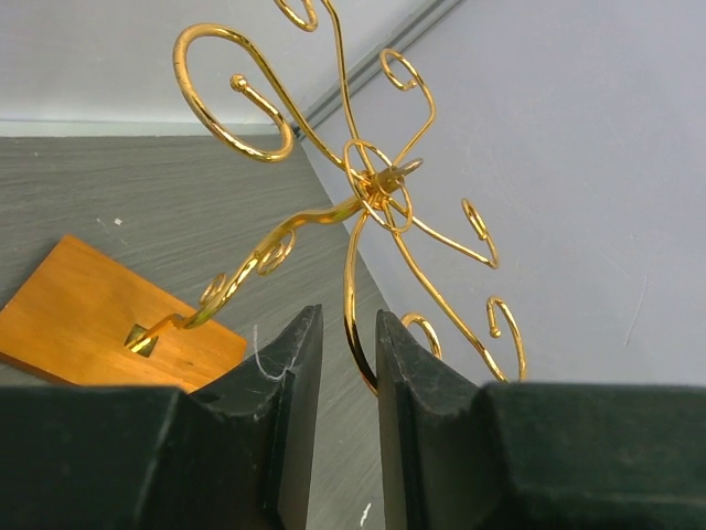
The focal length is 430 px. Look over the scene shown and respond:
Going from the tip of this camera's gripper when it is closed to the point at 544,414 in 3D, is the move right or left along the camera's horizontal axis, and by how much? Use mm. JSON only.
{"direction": "right", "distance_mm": 17}

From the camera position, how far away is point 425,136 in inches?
28.71

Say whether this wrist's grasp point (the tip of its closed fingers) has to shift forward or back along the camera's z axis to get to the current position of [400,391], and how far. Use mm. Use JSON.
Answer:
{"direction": "back", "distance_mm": 71}

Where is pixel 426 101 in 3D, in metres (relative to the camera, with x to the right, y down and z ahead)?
(0.120, -0.274, 0.711)

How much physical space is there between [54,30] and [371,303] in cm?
54.6

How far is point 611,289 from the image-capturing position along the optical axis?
652 millimetres

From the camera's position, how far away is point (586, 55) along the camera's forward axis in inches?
23.29

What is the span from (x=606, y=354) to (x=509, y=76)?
0.459 m

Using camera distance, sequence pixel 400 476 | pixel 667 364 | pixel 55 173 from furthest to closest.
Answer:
pixel 667 364 → pixel 55 173 → pixel 400 476

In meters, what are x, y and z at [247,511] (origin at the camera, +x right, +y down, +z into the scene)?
(-0.015, 0.036, 0.062)

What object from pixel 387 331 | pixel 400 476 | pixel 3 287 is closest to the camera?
pixel 400 476

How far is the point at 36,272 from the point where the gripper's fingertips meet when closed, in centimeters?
34.5

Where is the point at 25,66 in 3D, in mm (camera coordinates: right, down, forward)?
(-299, -183, 390)

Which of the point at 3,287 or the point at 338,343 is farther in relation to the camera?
the point at 338,343

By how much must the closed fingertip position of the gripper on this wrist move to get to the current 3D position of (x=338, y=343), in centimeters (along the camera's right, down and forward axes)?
(-2.1, 9.6, 49.1)

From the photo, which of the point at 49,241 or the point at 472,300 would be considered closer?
the point at 49,241

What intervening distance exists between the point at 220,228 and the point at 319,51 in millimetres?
300

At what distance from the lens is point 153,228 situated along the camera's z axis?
1.612 feet

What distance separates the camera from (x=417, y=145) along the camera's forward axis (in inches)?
29.12

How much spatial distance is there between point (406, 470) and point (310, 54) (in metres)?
0.658

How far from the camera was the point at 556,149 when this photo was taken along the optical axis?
63.9 centimetres

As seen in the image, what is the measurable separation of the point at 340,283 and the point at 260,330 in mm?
195

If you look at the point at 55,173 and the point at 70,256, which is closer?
the point at 70,256

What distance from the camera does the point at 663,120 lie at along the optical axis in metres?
0.569

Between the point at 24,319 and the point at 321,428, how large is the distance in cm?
34.5

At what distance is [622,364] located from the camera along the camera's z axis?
672 mm

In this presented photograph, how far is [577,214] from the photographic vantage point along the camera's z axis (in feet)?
2.128
